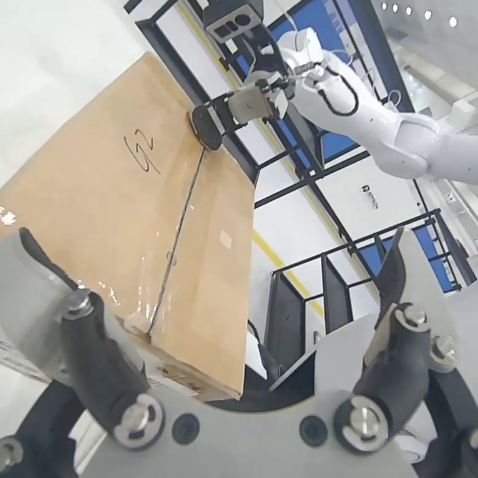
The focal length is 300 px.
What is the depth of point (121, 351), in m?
0.077
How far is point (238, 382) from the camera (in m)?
0.257
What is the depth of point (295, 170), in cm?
342.8
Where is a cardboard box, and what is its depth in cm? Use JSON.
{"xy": [145, 216], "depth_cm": 24.3}
